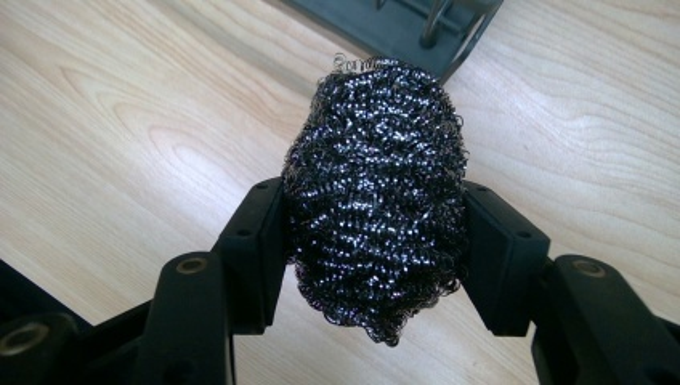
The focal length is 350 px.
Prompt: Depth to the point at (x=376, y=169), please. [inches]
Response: 2.8 inches

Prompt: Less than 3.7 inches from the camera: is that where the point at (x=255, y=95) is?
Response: nope

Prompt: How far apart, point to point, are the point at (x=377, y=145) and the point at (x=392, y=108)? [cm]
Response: 0.9 centimetres

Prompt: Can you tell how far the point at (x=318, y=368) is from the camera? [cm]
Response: 22.5 centimetres

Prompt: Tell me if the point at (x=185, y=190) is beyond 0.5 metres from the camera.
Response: nope

